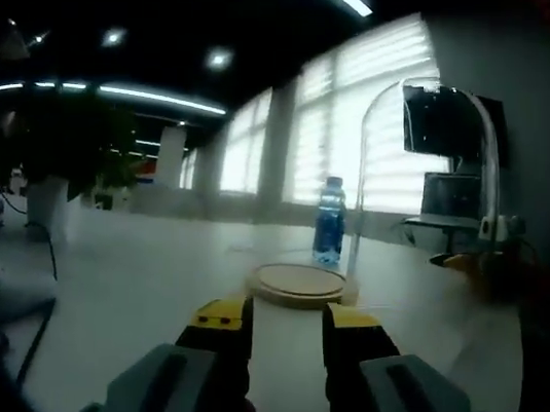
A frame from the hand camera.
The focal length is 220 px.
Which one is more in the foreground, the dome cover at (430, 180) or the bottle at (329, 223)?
the bottle
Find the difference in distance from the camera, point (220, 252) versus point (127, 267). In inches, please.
approximately 8.9 inches
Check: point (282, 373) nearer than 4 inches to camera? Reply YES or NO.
NO
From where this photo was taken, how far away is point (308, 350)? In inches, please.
approximately 6.9 inches
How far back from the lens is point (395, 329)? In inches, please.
approximately 7.9 inches
